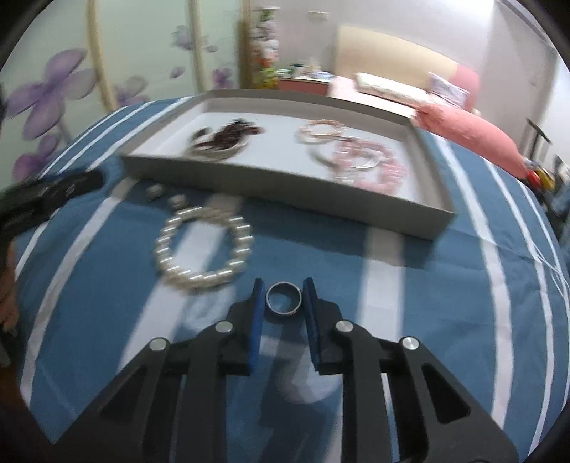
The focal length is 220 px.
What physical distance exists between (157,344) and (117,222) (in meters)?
0.153

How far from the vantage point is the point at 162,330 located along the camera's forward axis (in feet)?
0.353

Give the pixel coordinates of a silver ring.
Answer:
(283, 298)

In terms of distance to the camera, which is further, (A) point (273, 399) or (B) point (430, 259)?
(B) point (430, 259)

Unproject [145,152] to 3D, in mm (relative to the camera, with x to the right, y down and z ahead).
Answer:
(-167, -96, 214)

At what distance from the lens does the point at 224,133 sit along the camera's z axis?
22.8cm

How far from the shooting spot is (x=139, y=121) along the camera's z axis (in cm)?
31.5

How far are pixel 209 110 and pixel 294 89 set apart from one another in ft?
5.474

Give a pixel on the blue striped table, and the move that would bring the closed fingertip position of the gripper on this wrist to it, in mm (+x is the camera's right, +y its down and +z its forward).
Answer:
[392,303], offset (67, 9, -8)

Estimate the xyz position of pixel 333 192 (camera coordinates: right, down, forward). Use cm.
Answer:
(3.3, -2.7, 14.5)

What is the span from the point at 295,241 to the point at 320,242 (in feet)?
0.058

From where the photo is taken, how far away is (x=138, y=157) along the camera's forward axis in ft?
0.546

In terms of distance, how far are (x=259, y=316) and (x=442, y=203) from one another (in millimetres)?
166

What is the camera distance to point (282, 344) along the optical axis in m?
0.108

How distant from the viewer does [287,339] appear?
110 millimetres

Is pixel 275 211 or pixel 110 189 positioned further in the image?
pixel 110 189

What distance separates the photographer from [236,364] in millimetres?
63

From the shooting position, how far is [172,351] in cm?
6.4

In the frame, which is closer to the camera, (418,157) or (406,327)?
(406,327)
